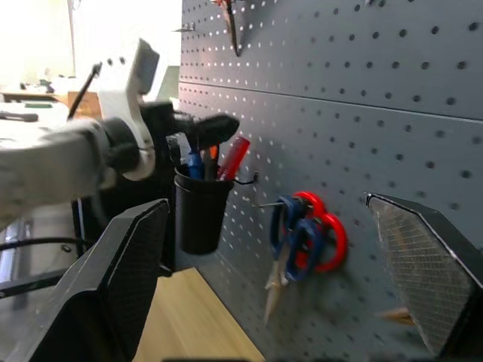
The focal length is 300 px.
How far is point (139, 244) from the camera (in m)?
0.079
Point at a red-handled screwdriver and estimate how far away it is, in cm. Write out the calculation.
Location: (233, 157)
Edges: (223, 179), (243, 137)
Apparent span = √((243 - 223)² + (179 - 137)²) = 47 px
Real span ≈ 6.1 cm
Distance = focal length × real span / apparent span = 300 × 6.1 / 47 = 38.9 cm
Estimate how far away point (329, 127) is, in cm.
29.7
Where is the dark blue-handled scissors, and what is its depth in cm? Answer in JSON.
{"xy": [295, 265], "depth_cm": 36.0}
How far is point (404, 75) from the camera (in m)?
0.230
